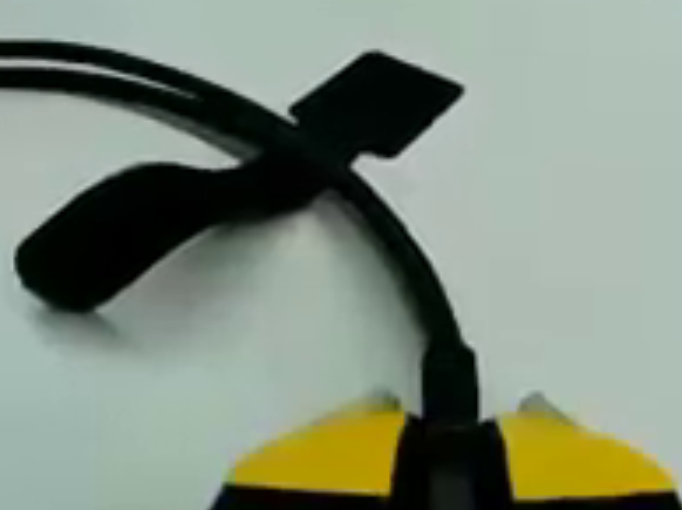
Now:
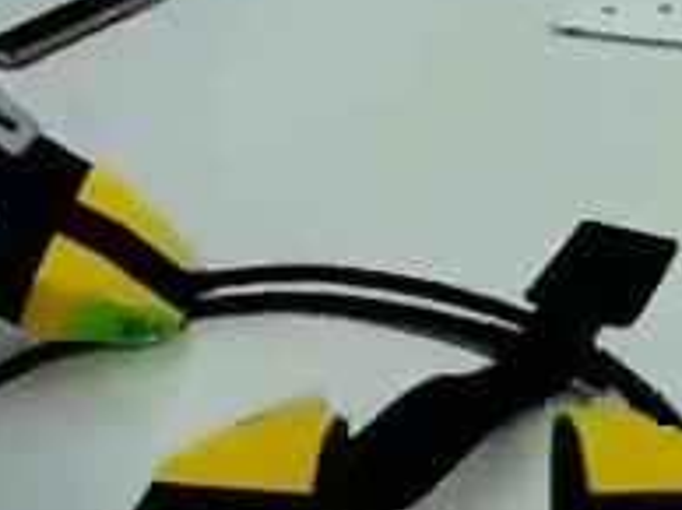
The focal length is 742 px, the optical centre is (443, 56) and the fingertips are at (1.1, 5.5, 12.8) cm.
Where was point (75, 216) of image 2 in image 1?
out of view
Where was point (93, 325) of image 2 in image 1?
out of view
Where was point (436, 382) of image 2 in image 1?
[164, 168]
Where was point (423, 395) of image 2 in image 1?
[146, 178]
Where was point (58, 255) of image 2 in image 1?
out of view
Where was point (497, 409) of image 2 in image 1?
[222, 207]
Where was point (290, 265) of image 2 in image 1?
[57, 42]
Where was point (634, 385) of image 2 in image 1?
[380, 214]
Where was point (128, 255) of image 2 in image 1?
out of view
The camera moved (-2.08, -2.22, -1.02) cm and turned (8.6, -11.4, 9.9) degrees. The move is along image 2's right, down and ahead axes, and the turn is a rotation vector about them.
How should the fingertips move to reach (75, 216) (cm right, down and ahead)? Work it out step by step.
In image 1: out of view, so can't triangulate
Depth ≈ 20.1 cm
Right of the camera ≈ -11.1 cm
Down from the camera ≈ 4.8 cm
From the fingertips = (right, down, depth) − fingertips = (-11.1, 4.8, 20.1) − (1.1, 5.5, 12.8) = (-12.2, -0.7, 7.3) cm
Between the fingers? no
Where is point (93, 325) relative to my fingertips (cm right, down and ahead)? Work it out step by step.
In image 1: out of view, so can't triangulate
Depth ≈ 18.9 cm
Right of the camera ≈ -10.2 cm
Down from the camera ≈ 7.8 cm
From the fingertips = (right, down, depth) − fingertips = (-10.2, 7.8, 18.9) − (1.1, 5.5, 12.8) = (-11.3, 2.3, 6.1) cm
Between the fingers? no
